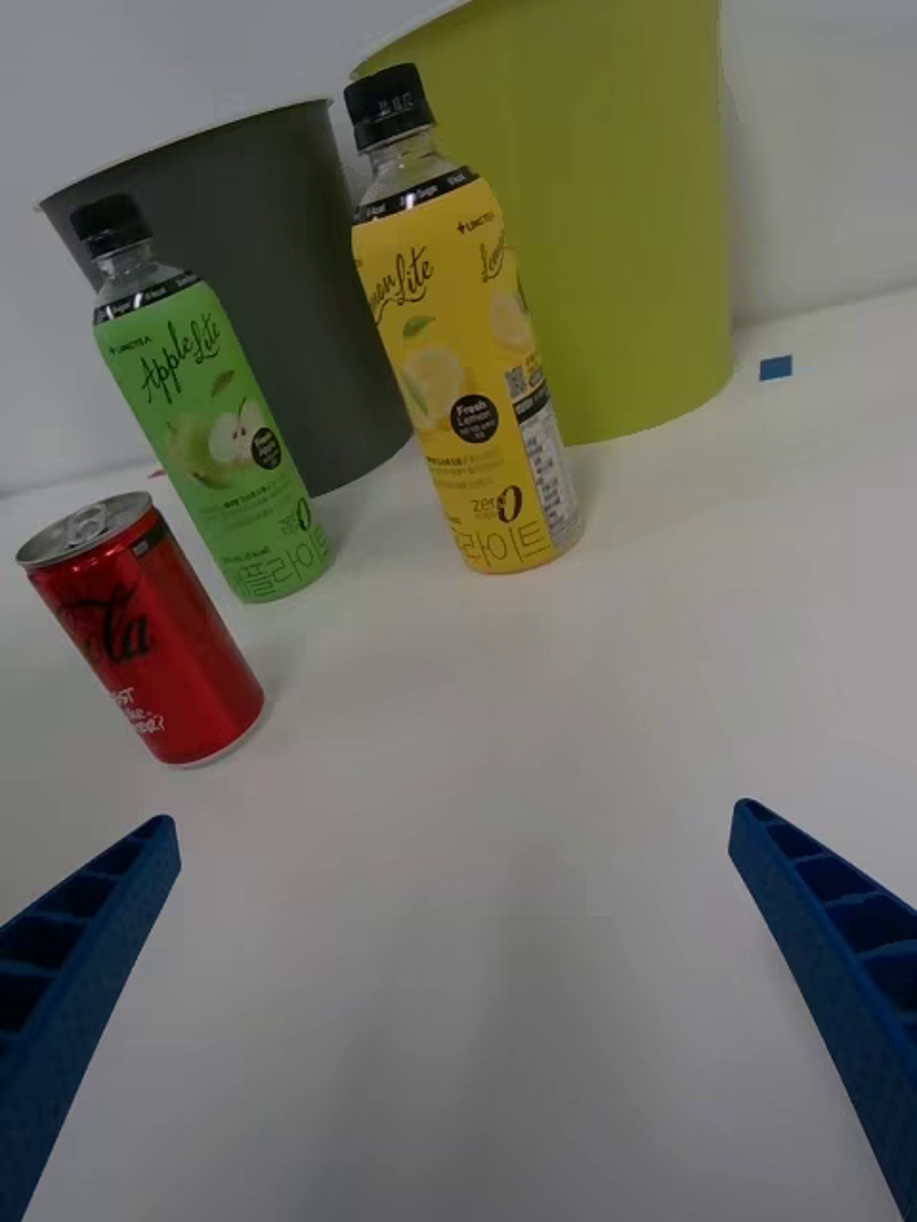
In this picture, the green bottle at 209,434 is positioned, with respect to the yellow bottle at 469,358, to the left.
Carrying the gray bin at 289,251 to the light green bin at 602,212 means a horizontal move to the right in the frame.
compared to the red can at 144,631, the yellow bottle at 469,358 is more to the right in this shot.
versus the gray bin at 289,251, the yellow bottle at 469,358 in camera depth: closer
